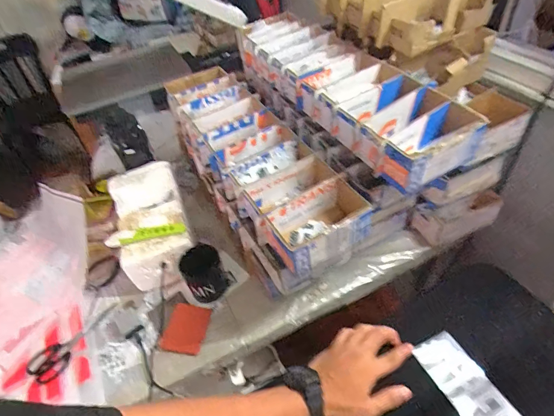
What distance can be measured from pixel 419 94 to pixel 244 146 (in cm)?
33.9

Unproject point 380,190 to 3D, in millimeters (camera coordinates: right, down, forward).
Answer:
(175, -29, 600)

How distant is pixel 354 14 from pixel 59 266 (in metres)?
0.890

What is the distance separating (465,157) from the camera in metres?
0.577

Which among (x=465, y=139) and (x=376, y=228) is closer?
(x=465, y=139)

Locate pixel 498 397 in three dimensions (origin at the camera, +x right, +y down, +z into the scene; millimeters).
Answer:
(281, 239, 450)

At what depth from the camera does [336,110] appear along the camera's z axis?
2.028 ft

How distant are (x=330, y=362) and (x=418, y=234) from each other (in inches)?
17.54

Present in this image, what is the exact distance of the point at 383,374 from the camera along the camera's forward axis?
462mm

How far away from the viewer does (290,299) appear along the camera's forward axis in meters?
0.724

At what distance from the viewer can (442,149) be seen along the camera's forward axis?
522 millimetres

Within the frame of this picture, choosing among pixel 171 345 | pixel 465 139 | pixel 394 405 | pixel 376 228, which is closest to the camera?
pixel 394 405

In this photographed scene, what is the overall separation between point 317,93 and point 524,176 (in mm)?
472

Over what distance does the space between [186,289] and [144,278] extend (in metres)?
0.095

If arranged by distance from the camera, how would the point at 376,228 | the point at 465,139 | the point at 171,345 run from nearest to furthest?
the point at 465,139, the point at 171,345, the point at 376,228

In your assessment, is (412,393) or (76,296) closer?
(412,393)

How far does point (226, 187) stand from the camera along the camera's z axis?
0.684 metres

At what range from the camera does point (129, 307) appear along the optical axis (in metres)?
0.742

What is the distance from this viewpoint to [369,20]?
0.713m

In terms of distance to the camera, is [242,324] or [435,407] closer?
[435,407]

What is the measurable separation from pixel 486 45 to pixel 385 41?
20.5 centimetres

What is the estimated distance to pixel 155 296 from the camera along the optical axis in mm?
769

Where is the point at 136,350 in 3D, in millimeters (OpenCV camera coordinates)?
(-269, 274, 682)
